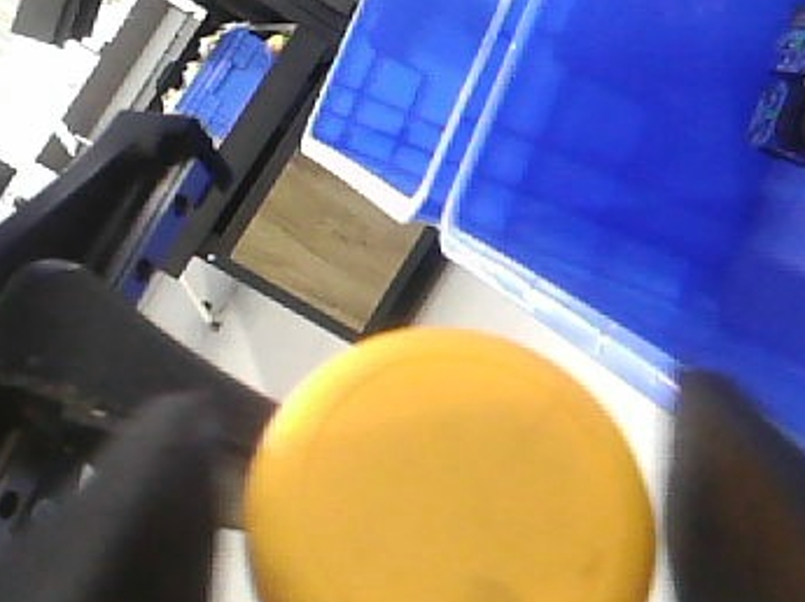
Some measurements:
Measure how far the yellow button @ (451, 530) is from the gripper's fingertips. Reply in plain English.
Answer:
Distance from the claw tips to the yellow button @ (451, 530) is estimated at 0.7 inches.
